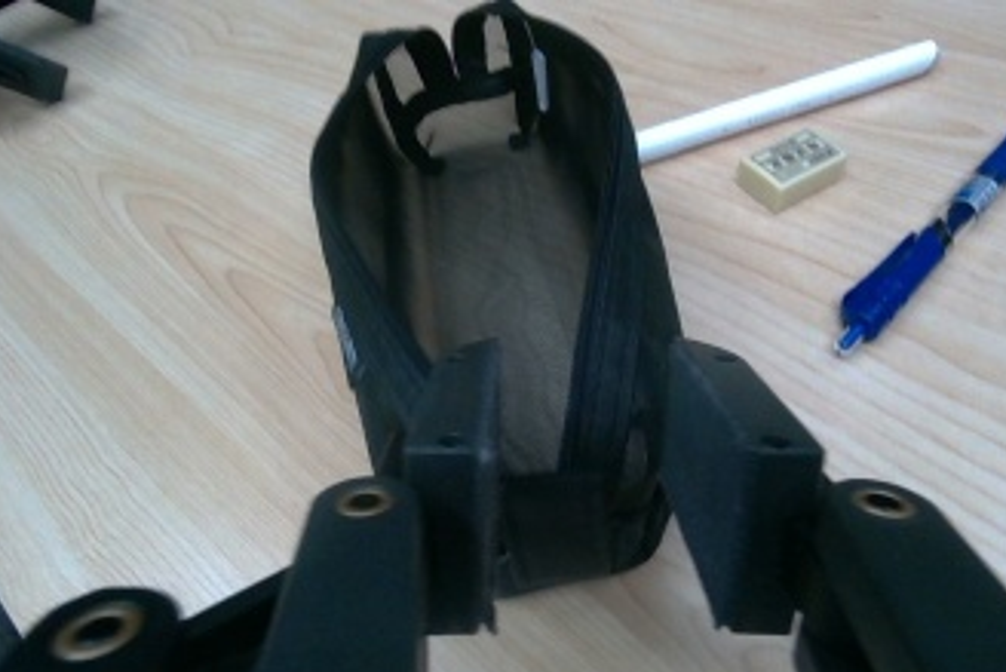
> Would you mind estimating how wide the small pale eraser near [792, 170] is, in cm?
I'd estimate 2.4 centimeters.
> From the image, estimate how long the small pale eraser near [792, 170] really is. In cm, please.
About 3.6 centimeters.
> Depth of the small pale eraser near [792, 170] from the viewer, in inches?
I'd say 9.6 inches.
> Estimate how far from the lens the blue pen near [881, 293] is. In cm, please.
The camera is 21.1 centimeters from the blue pen near [881, 293].
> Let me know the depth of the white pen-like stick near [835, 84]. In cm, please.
Roughly 27.4 centimeters.
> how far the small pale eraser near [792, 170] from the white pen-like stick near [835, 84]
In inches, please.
Best guess: 2.5 inches.
